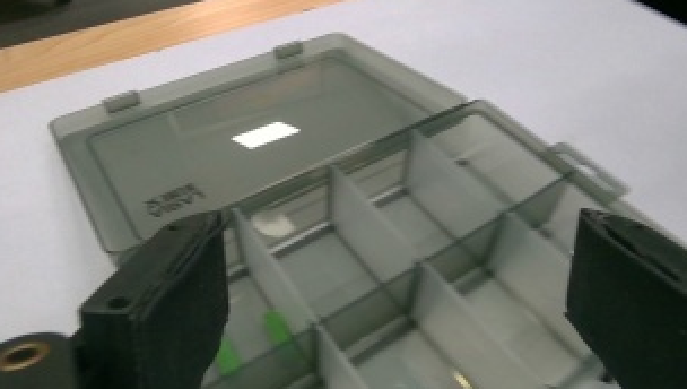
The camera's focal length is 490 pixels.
* **the point at column 66, row 227 camera range:** 0.24 m
* **the point at column 247, row 308 → the point at column 202, row 315 length:** 0.14 m
* **farther from lens, the point at column 202, row 315 or the point at column 378, row 338:** the point at column 378, row 338
* **depth reading for the point at column 37, row 274:** 0.22 m
* **the point at column 161, row 290 distance to camera:** 0.07 m
